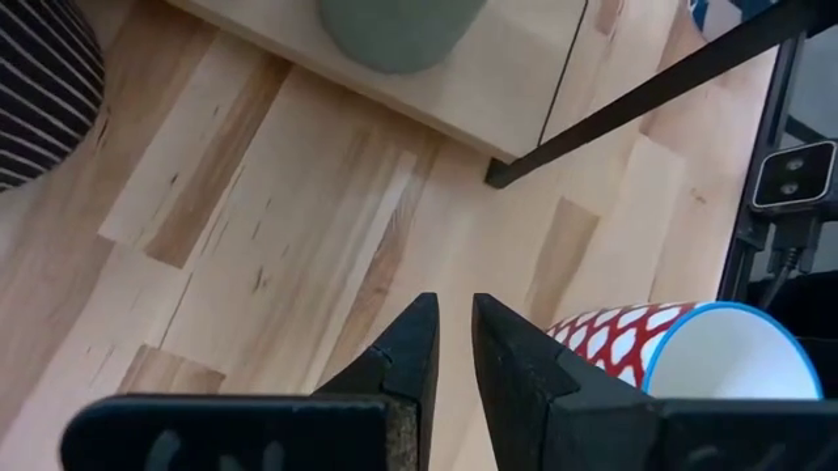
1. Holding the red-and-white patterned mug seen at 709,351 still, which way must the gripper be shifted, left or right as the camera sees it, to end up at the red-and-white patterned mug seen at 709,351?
Right.
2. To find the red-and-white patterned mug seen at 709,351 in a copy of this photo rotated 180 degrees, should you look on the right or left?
Left.
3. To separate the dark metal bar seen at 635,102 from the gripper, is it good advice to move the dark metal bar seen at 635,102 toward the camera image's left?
No.
